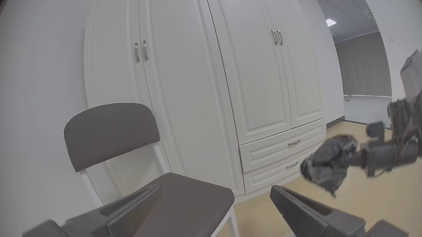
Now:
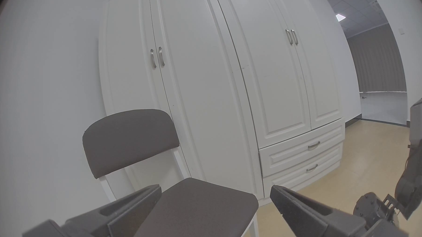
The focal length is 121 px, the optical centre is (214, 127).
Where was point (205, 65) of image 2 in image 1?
[188, 61]
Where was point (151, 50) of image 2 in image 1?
[136, 44]
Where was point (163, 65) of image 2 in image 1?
[146, 59]
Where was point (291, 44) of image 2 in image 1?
[275, 44]
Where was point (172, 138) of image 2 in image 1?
[153, 132]
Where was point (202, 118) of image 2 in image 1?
[183, 113]
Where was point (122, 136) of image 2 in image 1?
[102, 129]
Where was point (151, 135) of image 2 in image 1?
[131, 129]
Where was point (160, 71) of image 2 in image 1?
[143, 65]
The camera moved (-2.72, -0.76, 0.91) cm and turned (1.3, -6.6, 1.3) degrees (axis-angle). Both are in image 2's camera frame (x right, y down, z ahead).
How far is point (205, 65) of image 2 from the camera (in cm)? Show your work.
Match in image 1: (188, 61)
Lens distortion: too large to triangulate
Depth by eye ~ 56.0 cm
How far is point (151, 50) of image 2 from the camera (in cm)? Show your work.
Match in image 1: (136, 44)
Lens distortion: too large to triangulate
Depth by eye ~ 52.3 cm
